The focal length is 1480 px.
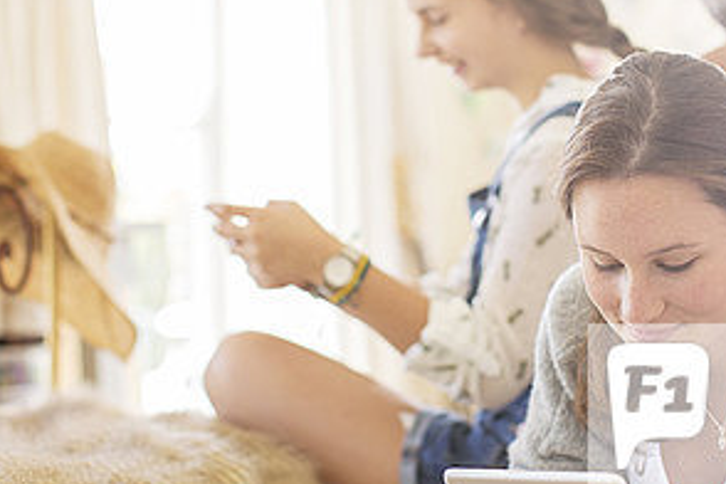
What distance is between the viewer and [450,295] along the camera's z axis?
156cm

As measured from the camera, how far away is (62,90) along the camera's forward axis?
2.82 m

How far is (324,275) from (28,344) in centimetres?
137

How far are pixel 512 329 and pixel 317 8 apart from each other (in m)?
2.11

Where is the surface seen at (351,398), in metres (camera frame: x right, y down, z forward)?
(-0.01, 0.16, 1.56)

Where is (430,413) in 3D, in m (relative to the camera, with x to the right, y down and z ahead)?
(0.07, 0.17, 1.52)

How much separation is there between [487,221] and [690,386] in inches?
20.9

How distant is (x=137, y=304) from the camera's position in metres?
3.33

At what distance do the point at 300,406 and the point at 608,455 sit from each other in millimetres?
595

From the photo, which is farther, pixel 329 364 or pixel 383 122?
pixel 383 122

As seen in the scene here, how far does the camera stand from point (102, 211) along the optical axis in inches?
72.6

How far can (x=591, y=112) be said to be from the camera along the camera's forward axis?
3.17ft

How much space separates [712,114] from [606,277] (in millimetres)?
122

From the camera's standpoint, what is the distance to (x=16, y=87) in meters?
2.70

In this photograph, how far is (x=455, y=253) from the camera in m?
3.57

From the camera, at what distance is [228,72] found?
3510 millimetres

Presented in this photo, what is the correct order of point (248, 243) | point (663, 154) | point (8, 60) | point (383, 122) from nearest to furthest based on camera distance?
point (663, 154)
point (248, 243)
point (8, 60)
point (383, 122)

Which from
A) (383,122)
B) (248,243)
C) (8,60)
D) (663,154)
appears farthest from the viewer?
(383,122)

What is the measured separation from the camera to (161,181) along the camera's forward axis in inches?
134

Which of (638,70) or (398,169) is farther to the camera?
(398,169)

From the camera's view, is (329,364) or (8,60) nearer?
(329,364)

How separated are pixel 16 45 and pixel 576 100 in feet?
5.32

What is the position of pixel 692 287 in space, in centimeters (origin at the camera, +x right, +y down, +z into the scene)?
(20, 3, 91)
